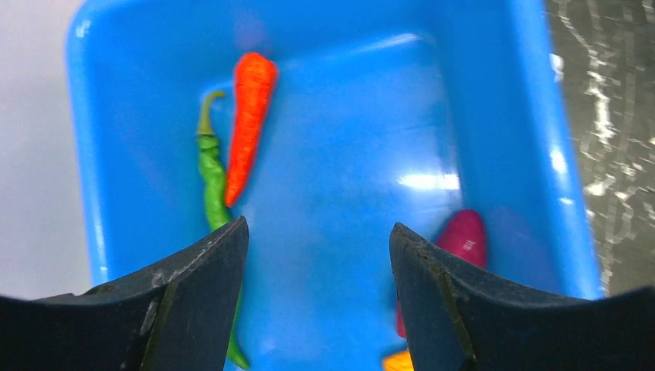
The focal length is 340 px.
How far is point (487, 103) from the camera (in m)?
0.221
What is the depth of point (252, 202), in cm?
33.4
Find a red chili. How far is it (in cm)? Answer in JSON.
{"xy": [247, 117], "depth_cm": 31.1}
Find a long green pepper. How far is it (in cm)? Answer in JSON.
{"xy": [210, 170], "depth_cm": 32.7}
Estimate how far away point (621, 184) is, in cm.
26.5
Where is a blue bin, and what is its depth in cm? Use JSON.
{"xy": [341, 154], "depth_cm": 31.6}
